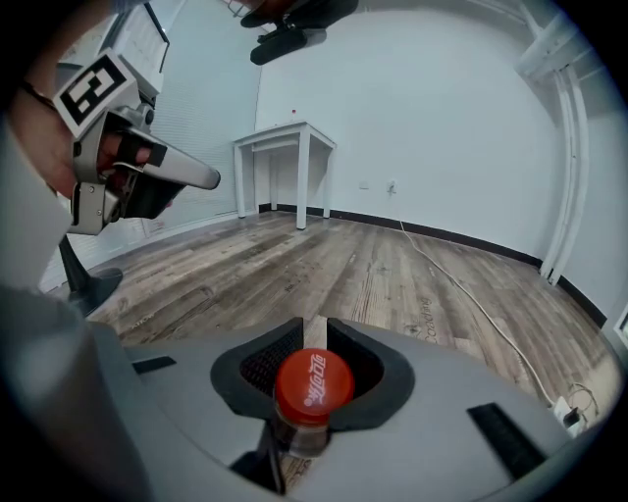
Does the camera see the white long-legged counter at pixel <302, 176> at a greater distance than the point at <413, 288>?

yes

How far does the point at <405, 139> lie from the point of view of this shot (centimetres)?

100 centimetres

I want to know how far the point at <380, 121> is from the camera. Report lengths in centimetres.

103 centimetres

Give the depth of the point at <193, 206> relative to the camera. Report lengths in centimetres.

100 centimetres

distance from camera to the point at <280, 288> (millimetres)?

467 millimetres

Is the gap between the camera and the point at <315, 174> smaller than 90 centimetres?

no

